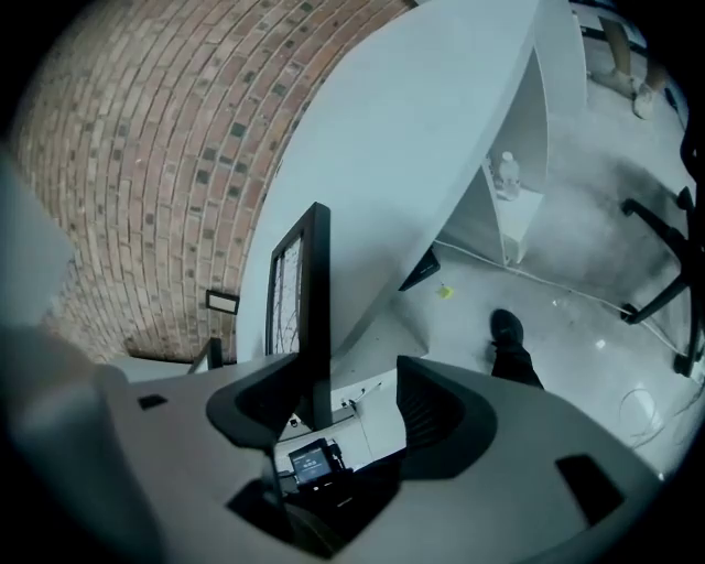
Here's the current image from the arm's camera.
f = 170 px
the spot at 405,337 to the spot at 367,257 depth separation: 25.3 inches
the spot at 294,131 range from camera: 17.3 inches
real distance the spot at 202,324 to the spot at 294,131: 37.8 inches
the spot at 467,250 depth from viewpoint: 24.3 inches
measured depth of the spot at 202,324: 26.6 inches
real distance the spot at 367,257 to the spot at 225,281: 30.2 inches
